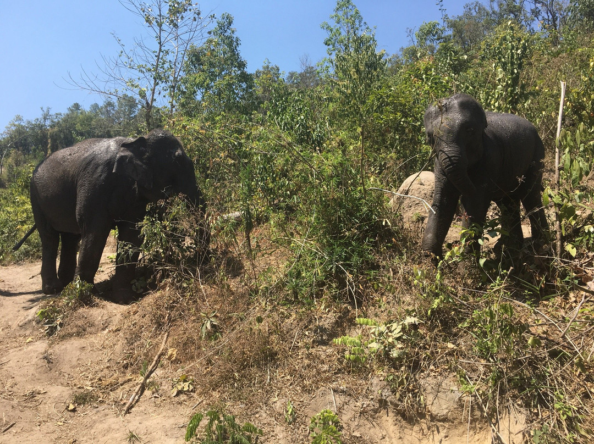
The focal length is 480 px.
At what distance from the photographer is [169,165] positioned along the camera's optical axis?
7.22 meters

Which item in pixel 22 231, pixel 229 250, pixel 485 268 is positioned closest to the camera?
pixel 485 268

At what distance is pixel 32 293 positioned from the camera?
8.29 meters

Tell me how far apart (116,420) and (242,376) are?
48.9 inches

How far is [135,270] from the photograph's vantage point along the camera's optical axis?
700 centimetres

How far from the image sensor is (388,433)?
4125 millimetres

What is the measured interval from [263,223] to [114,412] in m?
3.20

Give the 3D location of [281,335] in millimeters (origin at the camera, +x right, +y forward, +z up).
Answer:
(-164, 4969, -1185)

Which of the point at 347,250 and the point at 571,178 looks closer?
the point at 571,178

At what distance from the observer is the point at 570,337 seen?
4.02 meters

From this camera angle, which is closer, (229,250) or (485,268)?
(485,268)

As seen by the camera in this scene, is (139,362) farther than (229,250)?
No

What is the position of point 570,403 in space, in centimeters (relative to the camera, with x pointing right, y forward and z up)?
(213, 372, -142)

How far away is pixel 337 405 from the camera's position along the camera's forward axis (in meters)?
4.29

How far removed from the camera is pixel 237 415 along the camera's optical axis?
4.27m

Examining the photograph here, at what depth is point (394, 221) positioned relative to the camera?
18.5 feet

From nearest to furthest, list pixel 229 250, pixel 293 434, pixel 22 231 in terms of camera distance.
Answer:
pixel 293 434 → pixel 229 250 → pixel 22 231

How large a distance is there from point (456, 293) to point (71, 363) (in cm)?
436

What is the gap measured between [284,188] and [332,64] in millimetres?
4246

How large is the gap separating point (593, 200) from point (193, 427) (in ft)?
14.0

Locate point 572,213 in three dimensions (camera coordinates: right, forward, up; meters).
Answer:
(2.57, 4.45, 0.08)

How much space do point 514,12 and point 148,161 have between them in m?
27.9

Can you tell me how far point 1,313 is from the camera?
713 cm
